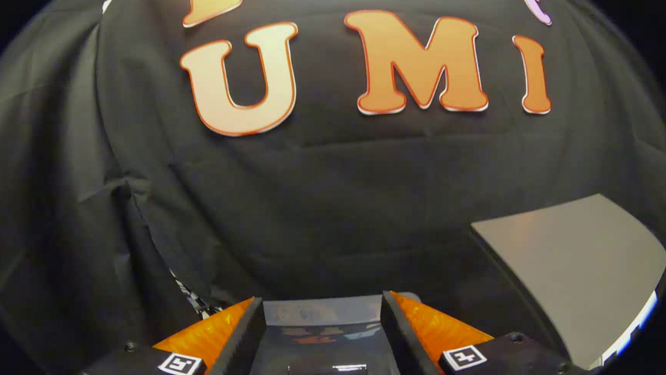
[request] What's the depth to pixel (127, 145)?
[reply] 21.6 inches
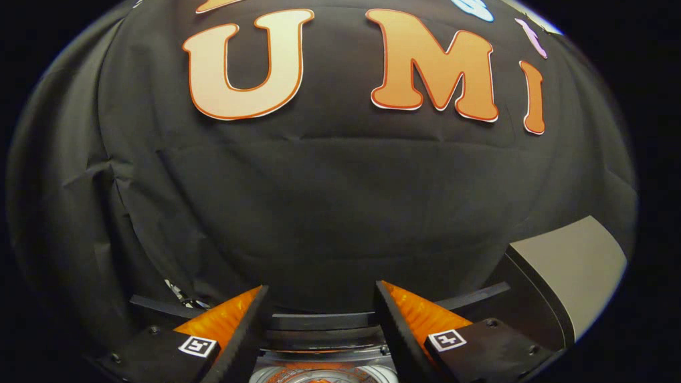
[request] What's the depth to pixel (347, 118)?
[reply] 17.6 inches
